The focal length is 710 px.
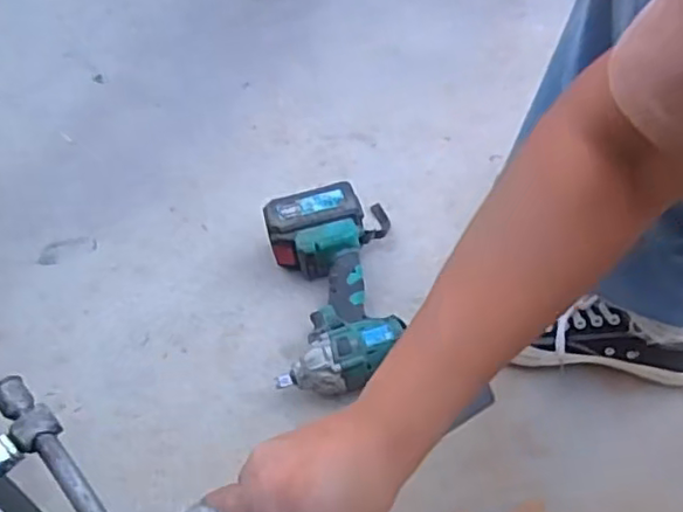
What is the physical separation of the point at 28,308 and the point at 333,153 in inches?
17.88

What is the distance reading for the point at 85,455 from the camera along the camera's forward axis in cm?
73.9

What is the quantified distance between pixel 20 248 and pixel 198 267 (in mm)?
248

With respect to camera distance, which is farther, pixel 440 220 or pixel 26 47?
pixel 26 47

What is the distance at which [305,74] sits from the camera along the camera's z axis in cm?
116.4

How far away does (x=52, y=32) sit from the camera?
4.456 feet

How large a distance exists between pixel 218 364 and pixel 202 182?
31.4cm

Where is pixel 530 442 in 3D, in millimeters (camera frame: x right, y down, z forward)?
(193, 190, 720)

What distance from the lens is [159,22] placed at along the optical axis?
134.0 centimetres

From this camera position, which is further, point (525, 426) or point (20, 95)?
point (20, 95)

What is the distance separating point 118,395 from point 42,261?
0.25 metres

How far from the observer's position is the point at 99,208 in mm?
1002

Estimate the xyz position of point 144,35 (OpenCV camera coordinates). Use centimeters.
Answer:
(-36.6, -40.9, 133.7)

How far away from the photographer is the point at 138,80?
126.5 centimetres

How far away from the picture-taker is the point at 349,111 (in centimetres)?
107.4

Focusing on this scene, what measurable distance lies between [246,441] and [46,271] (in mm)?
374

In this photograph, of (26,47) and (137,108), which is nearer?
(137,108)

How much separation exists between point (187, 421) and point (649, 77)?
602 mm

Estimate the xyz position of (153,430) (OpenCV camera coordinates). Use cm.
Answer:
(-20.3, 18.9, 75.9)

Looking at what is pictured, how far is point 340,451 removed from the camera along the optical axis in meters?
0.39

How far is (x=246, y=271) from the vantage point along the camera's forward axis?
89.0 cm

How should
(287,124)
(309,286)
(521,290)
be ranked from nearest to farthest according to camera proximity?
1. (521,290)
2. (309,286)
3. (287,124)

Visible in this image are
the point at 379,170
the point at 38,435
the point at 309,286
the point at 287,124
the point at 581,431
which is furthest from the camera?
the point at 287,124
